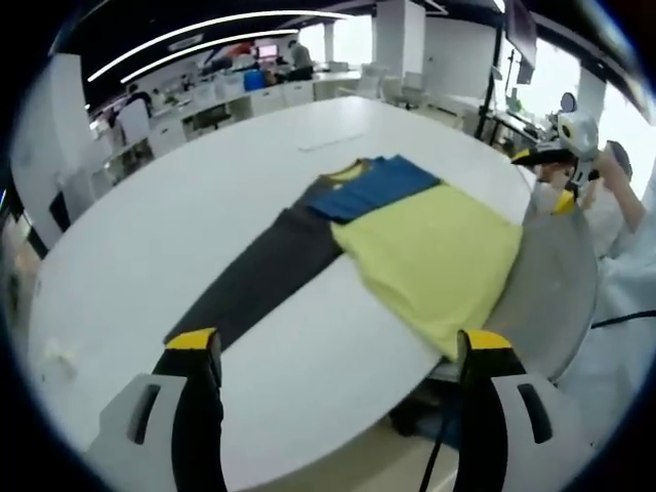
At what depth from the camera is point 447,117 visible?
3.684 m

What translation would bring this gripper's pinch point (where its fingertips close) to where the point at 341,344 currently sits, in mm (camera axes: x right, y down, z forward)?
(9, 78, 122)

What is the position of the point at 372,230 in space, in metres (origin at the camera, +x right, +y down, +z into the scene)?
(0.062, -0.018, 0.375)

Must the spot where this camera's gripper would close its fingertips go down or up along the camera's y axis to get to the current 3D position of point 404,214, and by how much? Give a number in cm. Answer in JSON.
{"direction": "up", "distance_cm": 10.0}

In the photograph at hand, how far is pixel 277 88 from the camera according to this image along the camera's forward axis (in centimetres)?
194.0

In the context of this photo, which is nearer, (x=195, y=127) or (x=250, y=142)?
(x=250, y=142)

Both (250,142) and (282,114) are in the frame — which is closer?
(250,142)

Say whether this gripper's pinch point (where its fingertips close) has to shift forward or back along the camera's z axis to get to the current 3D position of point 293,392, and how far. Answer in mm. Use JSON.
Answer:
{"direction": "forward", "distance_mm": 80}

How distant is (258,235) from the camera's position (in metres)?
0.372

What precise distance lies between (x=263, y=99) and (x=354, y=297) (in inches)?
96.42

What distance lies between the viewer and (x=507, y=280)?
0.295m

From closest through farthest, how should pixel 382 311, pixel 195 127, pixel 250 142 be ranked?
1. pixel 382 311
2. pixel 250 142
3. pixel 195 127

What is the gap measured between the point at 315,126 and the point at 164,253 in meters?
0.691

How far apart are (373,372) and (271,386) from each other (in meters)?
0.123

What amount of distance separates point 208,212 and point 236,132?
567 millimetres

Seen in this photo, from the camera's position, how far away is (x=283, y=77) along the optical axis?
1999 mm

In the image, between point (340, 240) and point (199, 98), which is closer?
point (340, 240)

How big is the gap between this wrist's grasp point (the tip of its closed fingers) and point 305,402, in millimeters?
155

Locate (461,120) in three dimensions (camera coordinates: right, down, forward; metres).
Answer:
(1.494, -1.432, 1.998)

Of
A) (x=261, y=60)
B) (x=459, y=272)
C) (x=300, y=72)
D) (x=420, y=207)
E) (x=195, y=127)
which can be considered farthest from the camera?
(x=261, y=60)

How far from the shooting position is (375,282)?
0.985ft

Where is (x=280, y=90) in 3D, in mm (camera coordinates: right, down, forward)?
(-637, -1687, 1976)

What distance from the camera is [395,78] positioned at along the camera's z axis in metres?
2.918

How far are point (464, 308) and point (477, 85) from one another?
5.072 m

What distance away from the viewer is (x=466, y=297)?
27.9 cm

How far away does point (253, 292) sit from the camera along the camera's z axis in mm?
294

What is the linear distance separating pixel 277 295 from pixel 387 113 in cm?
101.4
